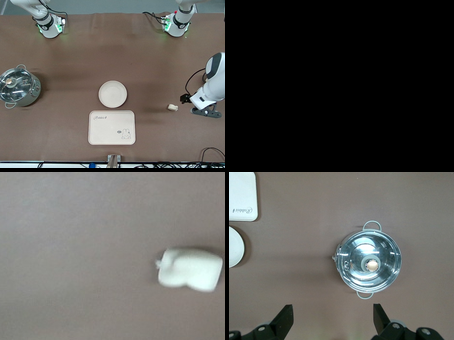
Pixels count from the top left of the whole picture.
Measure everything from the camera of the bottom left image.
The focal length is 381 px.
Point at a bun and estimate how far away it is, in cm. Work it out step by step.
Location: (190, 271)
Opposite edges: (155, 264), (220, 272)
Size in the image = √((220 - 155)² + (272 - 264)²) = 65 px
Physical size ≈ 6.9 cm
Depth = focal length · physical size / size in the image = 381 · 6.9 / 65 = 40.4 cm
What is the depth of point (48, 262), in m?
0.412
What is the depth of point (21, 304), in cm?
42.0
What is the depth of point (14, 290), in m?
0.419
